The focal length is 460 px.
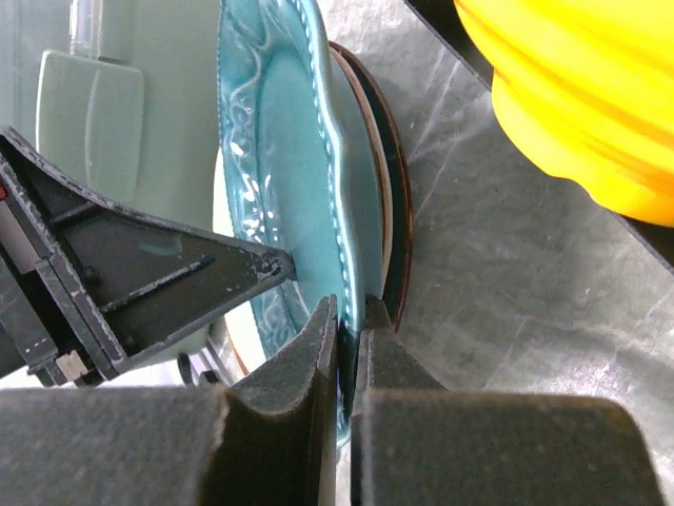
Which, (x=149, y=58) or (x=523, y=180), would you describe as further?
(x=149, y=58)

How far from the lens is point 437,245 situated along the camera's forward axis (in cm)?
20.4

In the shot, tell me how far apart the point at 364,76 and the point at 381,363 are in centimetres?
14.8

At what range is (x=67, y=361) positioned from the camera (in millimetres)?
162

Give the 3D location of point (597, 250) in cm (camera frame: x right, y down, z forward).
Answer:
(8.7, -0.1, 14.5)

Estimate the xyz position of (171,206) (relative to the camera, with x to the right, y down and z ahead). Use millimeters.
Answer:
(-124, -35, 354)

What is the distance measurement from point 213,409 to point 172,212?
1.135 feet

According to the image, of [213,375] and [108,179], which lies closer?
[108,179]

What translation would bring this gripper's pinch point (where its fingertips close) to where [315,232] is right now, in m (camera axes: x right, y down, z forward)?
(-0.015, -0.028, 0.066)

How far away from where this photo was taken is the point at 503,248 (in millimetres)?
176

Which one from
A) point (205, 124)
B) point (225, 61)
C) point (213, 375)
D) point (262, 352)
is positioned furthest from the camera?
point (213, 375)

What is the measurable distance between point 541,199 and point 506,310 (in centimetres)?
4.5

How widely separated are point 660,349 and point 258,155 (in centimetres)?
19.8

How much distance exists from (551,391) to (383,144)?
11.3 centimetres

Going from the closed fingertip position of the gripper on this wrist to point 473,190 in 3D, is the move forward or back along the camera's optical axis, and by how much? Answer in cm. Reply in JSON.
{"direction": "forward", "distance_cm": 3.8}

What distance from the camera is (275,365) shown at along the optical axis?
0.297 feet

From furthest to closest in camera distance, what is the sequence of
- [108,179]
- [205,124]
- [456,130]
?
[205,124], [108,179], [456,130]

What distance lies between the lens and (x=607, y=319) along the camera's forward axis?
143 mm

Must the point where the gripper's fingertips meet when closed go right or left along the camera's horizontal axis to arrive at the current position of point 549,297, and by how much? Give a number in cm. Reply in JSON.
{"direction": "right", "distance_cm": 7.1}

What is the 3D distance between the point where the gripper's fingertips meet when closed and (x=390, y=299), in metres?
0.037

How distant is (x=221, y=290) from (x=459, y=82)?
135mm

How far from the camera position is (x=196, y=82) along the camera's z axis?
13.02 inches

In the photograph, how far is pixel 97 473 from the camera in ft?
0.101

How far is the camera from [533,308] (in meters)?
0.165

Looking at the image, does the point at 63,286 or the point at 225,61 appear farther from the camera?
the point at 225,61

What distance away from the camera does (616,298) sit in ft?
0.460

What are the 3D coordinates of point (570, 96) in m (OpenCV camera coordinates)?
(0.031, -0.021, 0.059)
